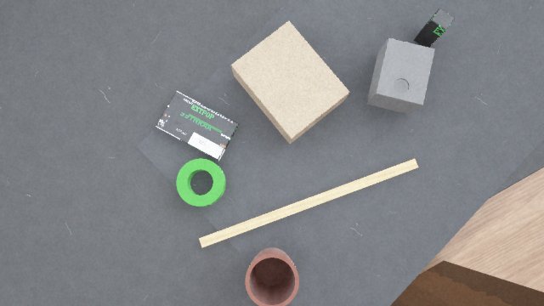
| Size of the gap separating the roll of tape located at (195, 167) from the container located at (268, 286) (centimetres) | 8.2 centimeters |
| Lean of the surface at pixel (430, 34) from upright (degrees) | 0° |
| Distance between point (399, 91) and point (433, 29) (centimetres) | 9.0 centimeters |
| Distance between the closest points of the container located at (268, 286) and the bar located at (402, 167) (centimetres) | 2.8 centimeters |
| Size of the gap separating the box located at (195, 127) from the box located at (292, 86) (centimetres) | 3.5 centimeters |
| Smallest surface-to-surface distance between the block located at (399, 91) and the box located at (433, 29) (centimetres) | 2.1 centimeters |
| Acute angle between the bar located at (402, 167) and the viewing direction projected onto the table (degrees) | 70° |
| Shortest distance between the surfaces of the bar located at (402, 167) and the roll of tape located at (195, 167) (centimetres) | 3.5 centimeters |
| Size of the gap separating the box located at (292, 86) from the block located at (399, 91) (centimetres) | 3.0 centimeters |
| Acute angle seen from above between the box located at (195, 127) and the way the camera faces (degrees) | 61° |
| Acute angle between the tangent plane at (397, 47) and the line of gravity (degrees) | 90° |
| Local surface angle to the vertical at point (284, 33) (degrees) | 90° |
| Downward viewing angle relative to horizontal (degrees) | 83° |
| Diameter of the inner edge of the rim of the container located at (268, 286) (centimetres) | 4.7 centimeters |
